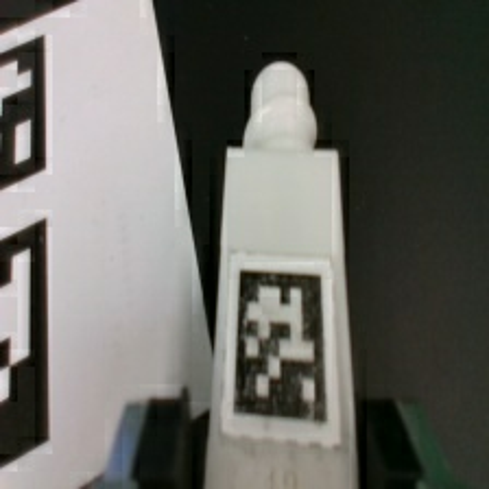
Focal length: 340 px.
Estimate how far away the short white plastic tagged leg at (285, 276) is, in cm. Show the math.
Real span ≈ 2.8 cm
Endpoints: (221, 276), (343, 276)
Span in pixels = 343 - 221 = 122 px
Distance from the camera = focal length × real span / span in pixels = 340 × 2.8 / 122 = 7.8 cm
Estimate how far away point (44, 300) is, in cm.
11.3
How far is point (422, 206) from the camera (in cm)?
12.0
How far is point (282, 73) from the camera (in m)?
0.11
